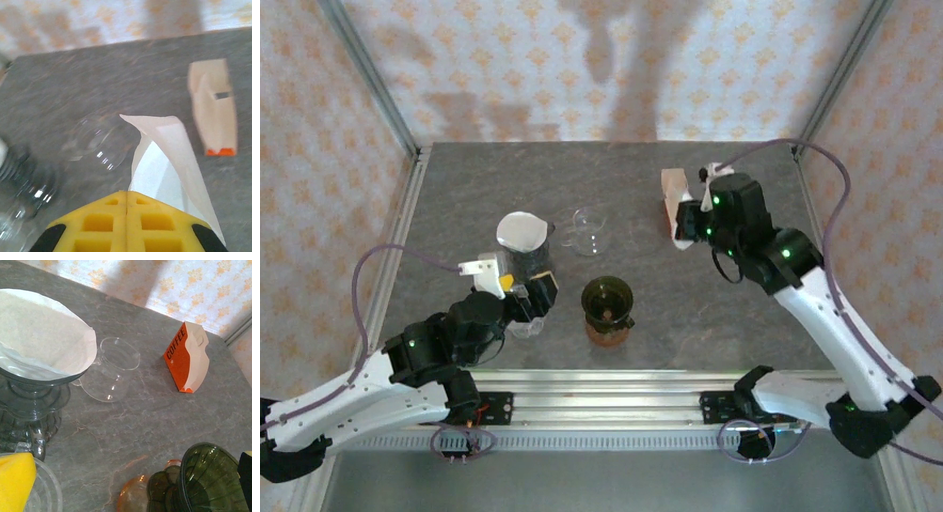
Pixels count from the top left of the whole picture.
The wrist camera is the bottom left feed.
fingers -> the white filter at (31, 333): lateral, vertical, depth?

Left: 0.109 m, up: 0.029 m and forward: 0.144 m

